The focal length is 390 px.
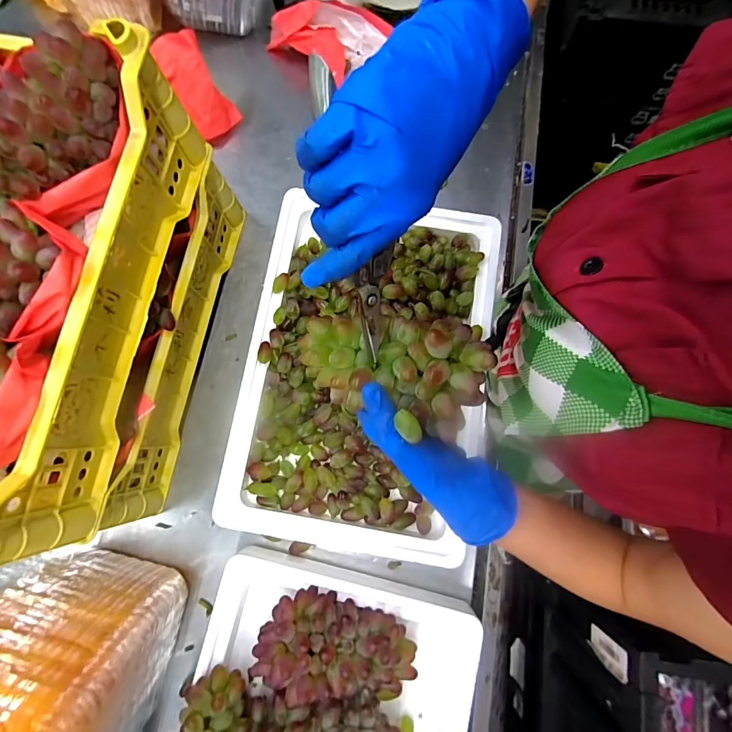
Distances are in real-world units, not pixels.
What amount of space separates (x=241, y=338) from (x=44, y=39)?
334mm

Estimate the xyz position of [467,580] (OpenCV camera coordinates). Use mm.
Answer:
(138, 293, 531)

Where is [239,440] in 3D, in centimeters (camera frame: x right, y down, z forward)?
(-15.9, 9.4, 49.0)

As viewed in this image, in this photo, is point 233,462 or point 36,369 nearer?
point 36,369

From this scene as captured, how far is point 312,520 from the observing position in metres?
0.464

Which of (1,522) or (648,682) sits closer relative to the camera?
(1,522)

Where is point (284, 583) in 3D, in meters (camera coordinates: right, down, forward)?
(-0.094, 0.252, 0.449)

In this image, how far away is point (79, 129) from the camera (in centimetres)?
32.9

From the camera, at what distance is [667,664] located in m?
0.340

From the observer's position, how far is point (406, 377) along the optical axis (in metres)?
0.280

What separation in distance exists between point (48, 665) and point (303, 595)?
0.220m

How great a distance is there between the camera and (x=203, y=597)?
49.9cm

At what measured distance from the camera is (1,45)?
37.0 centimetres

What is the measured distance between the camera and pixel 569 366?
9.37 inches

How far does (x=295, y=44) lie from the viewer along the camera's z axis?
23.69 inches

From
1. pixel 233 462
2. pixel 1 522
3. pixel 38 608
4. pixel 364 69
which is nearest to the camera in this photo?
pixel 364 69

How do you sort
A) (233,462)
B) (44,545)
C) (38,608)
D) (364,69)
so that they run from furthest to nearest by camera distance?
(233,462) → (38,608) → (44,545) → (364,69)

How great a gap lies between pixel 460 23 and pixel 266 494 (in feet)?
1.525

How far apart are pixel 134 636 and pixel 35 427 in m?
0.215

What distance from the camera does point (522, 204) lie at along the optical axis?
551 mm

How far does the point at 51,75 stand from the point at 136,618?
48.2 centimetres

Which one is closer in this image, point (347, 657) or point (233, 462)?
point (347, 657)
